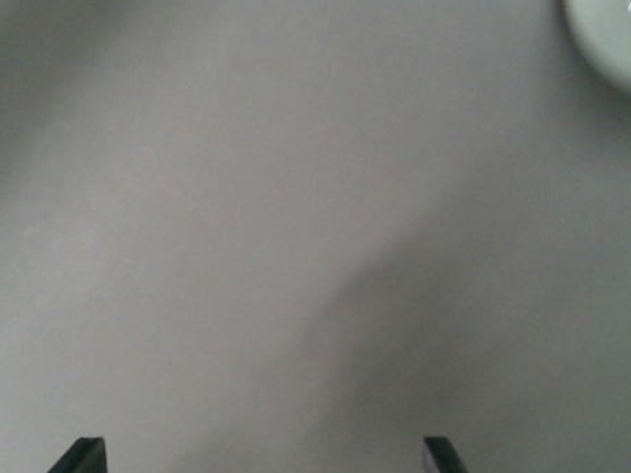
**how far away is the spot at (137, 246) from the camera in this shot
Use meters.**
0.628

**I want to know how far the spot at (79, 170) is from the camera. Use meters.**
0.599

**Guess how far the spot at (473, 107) is from the lens. Use meters.**
0.565

**Judge whether the spot at (421, 130) lies more than 0.38 m away from the camera.**
Yes.

**Work out how far the spot at (617, 83) is from the camera's viewpoint. Use meters.**
0.553

**From the camera's point of view, is the spot at (581, 233) more than 0.3 m away?**
Yes.

**Estimate the distance that separates the spot at (137, 246) and the spot at (617, 83). Use meters.**
0.542

**Give me the range from the camera to the spot at (482, 271). Use meters.**
0.625

